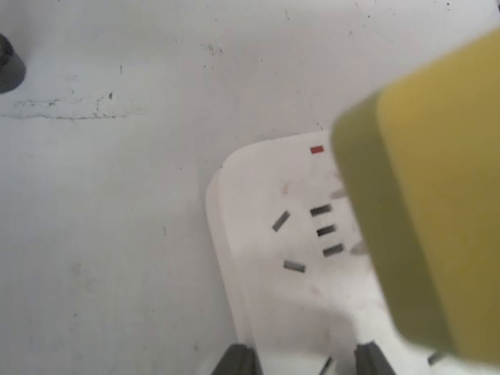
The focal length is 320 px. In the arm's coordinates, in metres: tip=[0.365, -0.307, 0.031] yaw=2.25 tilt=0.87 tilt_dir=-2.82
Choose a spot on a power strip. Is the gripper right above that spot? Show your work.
Power strip: pixel (277, 259)
Where the gripper would land: (272, 340)
Error right in the picture ≈ 0.001 m
Error up in the picture ≈ 0.021 m
Picture right, in the arm's axes = (cos(yaw), sin(yaw)) = (cos(2.25), sin(2.25)) = (-0.628, 0.778)
Picture up, in the arm's axes = (-sin(yaw), cos(yaw)) = (-0.778, -0.628)
Move = error right × picture right + error up × picture up = 0.001 × (-0.628, 0.778) + 0.021 × (-0.778, -0.628) = (-0.017, -0.012) m
Goal = tip + move = (0.365, -0.307) + (-0.017, -0.012) = (0.348, -0.319) m
Length of the move = √((-0.017)² + (-0.012)²) = 0.021 m
Lined up (within 0.02 m)? 0.021 ≥ 0.02, so no
